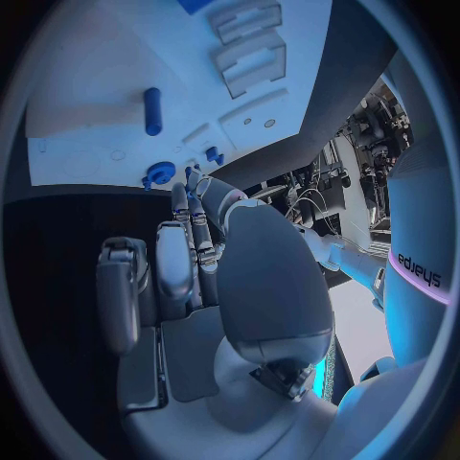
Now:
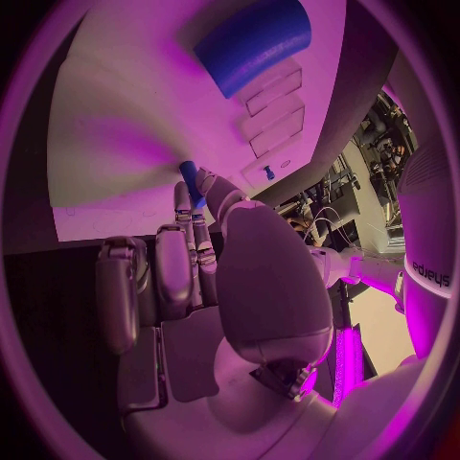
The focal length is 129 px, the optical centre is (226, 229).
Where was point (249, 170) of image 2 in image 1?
[228, 119]
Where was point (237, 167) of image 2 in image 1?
[214, 113]
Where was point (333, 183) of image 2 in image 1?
[323, 174]
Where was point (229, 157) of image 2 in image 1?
[204, 98]
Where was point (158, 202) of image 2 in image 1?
[128, 143]
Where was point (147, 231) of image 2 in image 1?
[118, 180]
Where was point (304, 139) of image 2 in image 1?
[291, 99]
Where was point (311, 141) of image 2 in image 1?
[300, 105]
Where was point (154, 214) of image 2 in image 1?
[125, 158]
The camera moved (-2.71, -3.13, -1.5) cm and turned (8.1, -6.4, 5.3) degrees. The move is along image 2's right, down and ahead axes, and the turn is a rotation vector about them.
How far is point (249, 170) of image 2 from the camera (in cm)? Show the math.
Match in image 1: (228, 119)
Lens distortion: too large to triangulate
Estimated depth ≈ 20.2 cm
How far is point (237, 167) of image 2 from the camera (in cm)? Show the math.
Match in image 1: (214, 113)
Lens distortion: too large to triangulate
Estimated depth ≈ 18.9 cm
